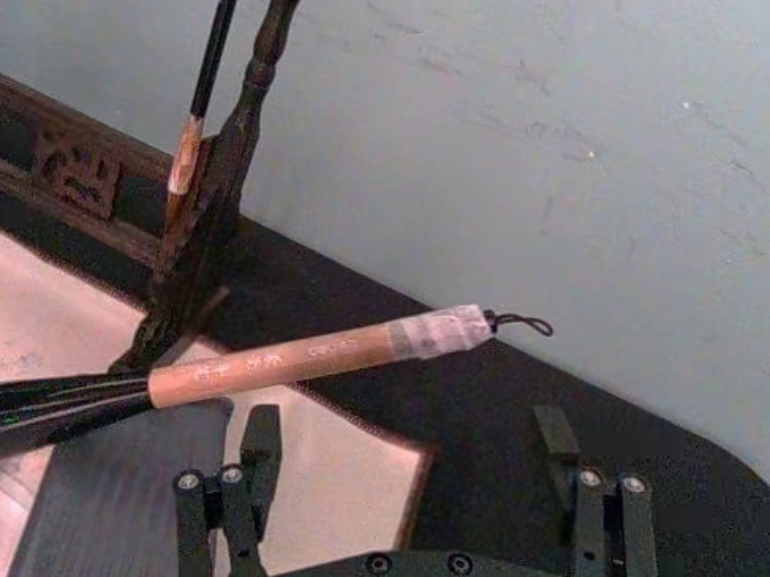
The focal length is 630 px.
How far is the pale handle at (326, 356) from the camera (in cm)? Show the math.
Physical size ~ 11.2 cm
Opposite edges: (149, 393), (486, 323)
Apparent size = sqrt((486 - 149)**2 + (393 - 323)**2) = 344 px
Depth = focal length * physical size / apparent size = 630 * 11.2 / 344 = 20.5 cm
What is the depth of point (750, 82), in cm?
37.0
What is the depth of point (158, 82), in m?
0.477
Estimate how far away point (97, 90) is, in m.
0.495
